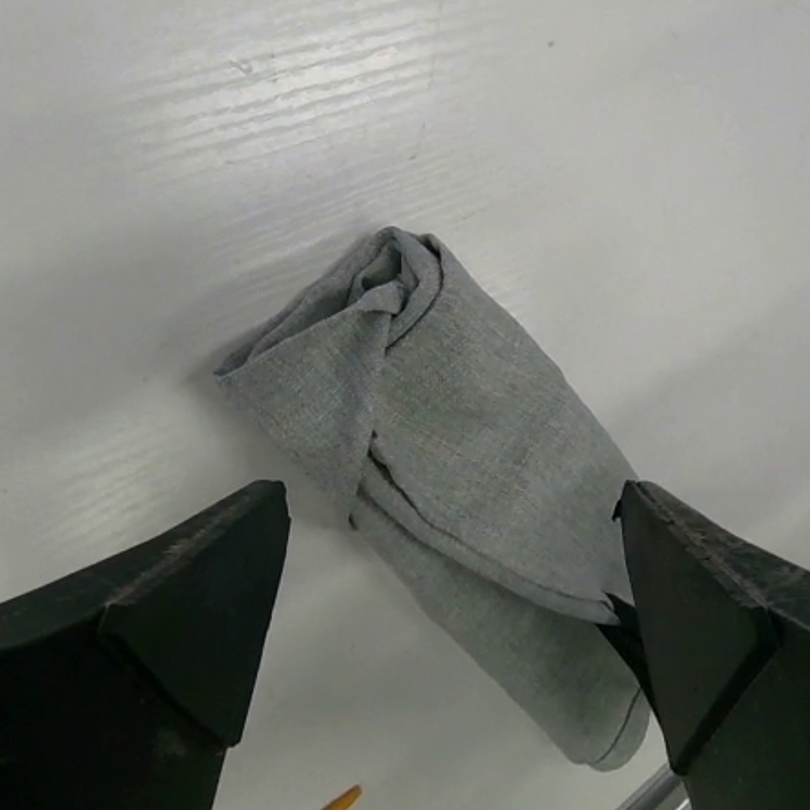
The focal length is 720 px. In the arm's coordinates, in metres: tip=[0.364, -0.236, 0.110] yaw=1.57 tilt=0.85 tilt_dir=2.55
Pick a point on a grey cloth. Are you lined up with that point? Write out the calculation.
Grey cloth: at (446, 436)
Where the gripper would land if lowered straight down: (318, 420)
Gap right in the picture ~ 0.047 m
Gap up in the picture ~ -0.013 m
Picture right, in the arm's axes = (cos(yaw), sin(yaw)) = (cos(1.57), sin(1.57)) = (0.001, 1.000)
Picture up, in the arm's axes = (-sin(yaw), cos(yaw)) = (-1.000, 0.001)
Move = gap right * picture right + gap up * picture up = 0.047 * (0.001, 1.000) + (-0.013) * (-1.000, 0.001) = (0.013, 0.047) m
New position = tip + move = (0.364, -0.236) + (0.013, 0.047) = (0.377, -0.189) m
Length of the move = sqrt(0.013**2 + 0.047**2) = 0.049 m
Lined up (within 0.02 m)? 0.049 >= 0.02, so no
